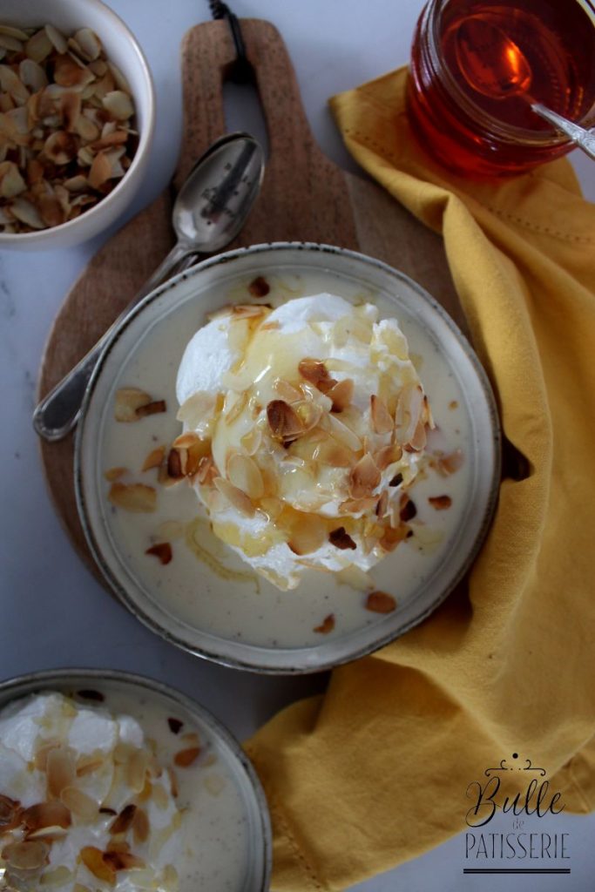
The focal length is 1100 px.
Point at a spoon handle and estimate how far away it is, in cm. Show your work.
Position in the image: (79, 376)
Edges: (38, 434), (183, 245)
Span in the image = sqrt((183 - 38)^2 + (434 - 245)^2) = 238 px
True span ≈ 9.1 cm
Distance from the camera = focal length * true span / span in the image = 1100 * 9.1 / 238 = 42.1 cm
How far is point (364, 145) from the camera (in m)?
0.438
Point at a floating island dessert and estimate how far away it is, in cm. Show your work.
Position in the image: (301, 433)
Edges: (280, 307), (326, 569)
Span in the image = sqrt((326 - 280)^2 + (569 - 307)^2) = 266 px
True span ≈ 9.2 cm
Distance from the camera = focal length * true span / span in the image = 1100 * 9.2 / 266 = 38.0 cm
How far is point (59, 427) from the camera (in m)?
0.420
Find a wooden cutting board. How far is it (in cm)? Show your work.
Position in the image: (274, 216)
Edges: (43, 443), (314, 145)
Span in the image = sqrt((314 - 43)^2 + (443 - 145)^2) = 403 px
True span ≈ 16.2 cm
Distance from the camera = focal length * true span / span in the image = 1100 * 16.2 / 403 = 44.2 cm
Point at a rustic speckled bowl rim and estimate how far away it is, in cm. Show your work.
Position in the image: (324, 645)
Edges: (224, 663), (367, 256)
Span in the image = sqrt((367 - 224)^2 + (663 - 256)^2) = 431 px
True span ≈ 16.3 cm
Distance from the camera = focal length * true span / span in the image = 1100 * 16.3 / 431 = 41.6 cm
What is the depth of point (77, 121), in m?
0.417
